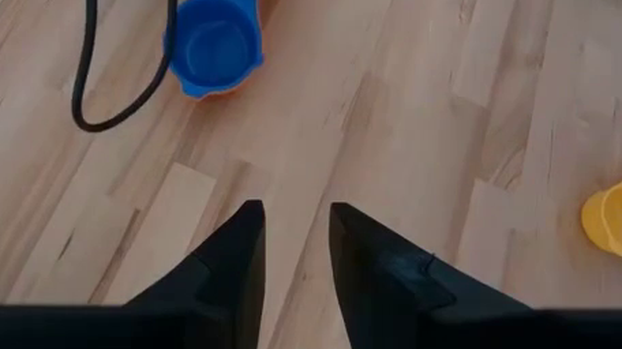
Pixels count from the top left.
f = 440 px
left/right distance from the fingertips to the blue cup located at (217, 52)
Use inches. 1.9in left
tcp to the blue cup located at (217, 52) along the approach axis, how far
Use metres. 0.254m
